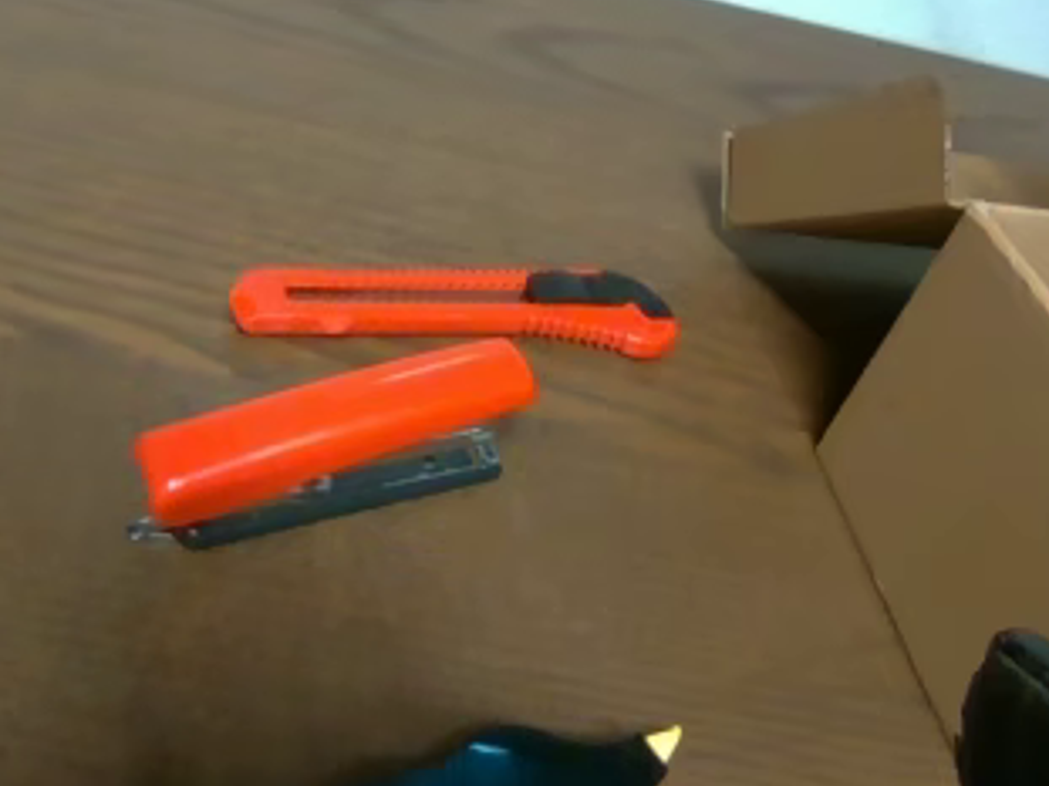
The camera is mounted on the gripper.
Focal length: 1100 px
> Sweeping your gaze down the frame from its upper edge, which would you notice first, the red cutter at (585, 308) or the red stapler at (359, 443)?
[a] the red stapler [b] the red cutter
b
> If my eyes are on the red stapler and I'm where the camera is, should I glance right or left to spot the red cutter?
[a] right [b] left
a
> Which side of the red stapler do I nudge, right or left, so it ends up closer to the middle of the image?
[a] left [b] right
a
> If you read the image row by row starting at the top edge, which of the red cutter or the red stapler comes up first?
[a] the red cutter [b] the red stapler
a
